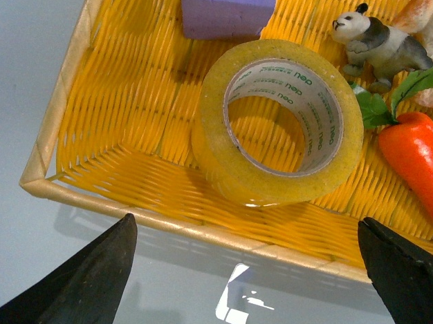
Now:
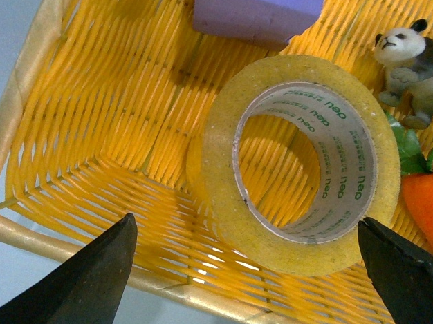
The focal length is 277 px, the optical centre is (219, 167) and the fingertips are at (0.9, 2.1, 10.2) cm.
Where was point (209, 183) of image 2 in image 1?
[208, 136]
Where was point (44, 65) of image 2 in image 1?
[79, 68]
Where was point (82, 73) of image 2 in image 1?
[105, 75]
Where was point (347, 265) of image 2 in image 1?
[327, 192]
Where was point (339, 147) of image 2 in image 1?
[314, 110]
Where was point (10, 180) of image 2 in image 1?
[59, 158]
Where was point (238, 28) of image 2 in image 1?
[219, 29]
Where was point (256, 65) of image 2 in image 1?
[233, 50]
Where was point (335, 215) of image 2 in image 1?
[316, 161]
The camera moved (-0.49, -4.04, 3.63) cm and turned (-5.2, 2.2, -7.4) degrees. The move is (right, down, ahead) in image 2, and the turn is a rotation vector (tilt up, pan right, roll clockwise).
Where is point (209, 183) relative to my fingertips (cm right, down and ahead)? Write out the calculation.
In image 1: (208, 136)
Lens distortion: small
Corrected for the turn = (208, 136) rotated by (5.2, -2.2, 7.4) degrees = (203, 108)
Shift in y = 108 - 183 = -75 px
Pixels from centre = 108 - 167 = -59 px
Depth = (focal length * move down - pixels from centre * move ahead) / shift = (277 * (-4.04) - (-59) * 3.63) / (-75) = (-1119.08 - (-214.17)) / (-75) = -904.91 / (-75) = 12.1 cm
Right of the camera = (x - centre x) * depth / focal length = (209 - 219) * 12.1 / 277 = -0.4 cm
Down from the camera = (y - centre y) * depth / focal length = (183 - 167) * 12.1 / 277 = 0.7 cm
From the fingertips = (right, down, depth) - fingertips = (-0.4, 0.7, 12.1) - (0.9, 2.1, 10.2) = (-1.3, -1.4, 1.9) cm
Would the fingertips close on that exact spot? no
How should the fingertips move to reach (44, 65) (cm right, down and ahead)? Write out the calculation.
In image 1: (79, 68)
Lens distortion: small
Corrected for the turn = (79, 68) rotated by (5.2, -2.2, 7.4) degrees = (76, 17)
Shift in y = 17 - 65 = -48 px
Pixels from centre = 17 - 167 = -150 px
Depth = (focal length * move down - pixels from centre * move ahead) / shift = (277 * (-4.04) - (-150) * 3.63) / (-48) = (-1119.08 - (-544.5)) / (-48) = -574.58 / (-48) = 12.0 cm
Right of the camera = (x - centre x) * depth / focal length = (44 - 219) * 12.0 / 277 = -7.6 cm
Down from the camera = (y - centre y) * depth / focal length = (65 - 167) * 12.0 / 277 = -4.4 cm
From the fingertips = (right, down, depth) - fingertips = (-7.6, -4.4, 12.0) - (0.9, 2.1, 10.2) = (-8.5, -6.5, 1.8) cm
Would the fingertips close on that exact spot? no
